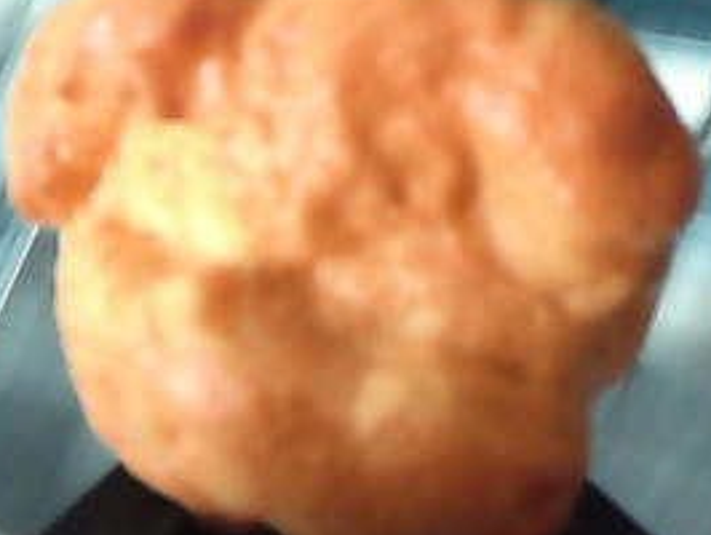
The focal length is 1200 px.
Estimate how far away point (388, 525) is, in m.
0.077
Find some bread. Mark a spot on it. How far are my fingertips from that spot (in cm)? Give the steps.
Where the fingertips would meet: pixel (343, 419), depth ≈ 12.3 cm
Bread: pixel (370, 199), depth ≈ 8.0 cm
Forward = object depth - fingertip depth = 8.0 - 12.3 = -4.3 cm
Right of the fingertips ≈ 0.1 cm
Down from the fingertips ≈ -2.5 cm
Total distance = sqrt(forward^2 + right^2 + down^2) = sqrt((-4.3)^2 + 0.1^2 + (-2.5)^2) = 5.0 cm
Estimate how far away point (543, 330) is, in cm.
8.0
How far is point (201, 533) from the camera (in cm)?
9.5
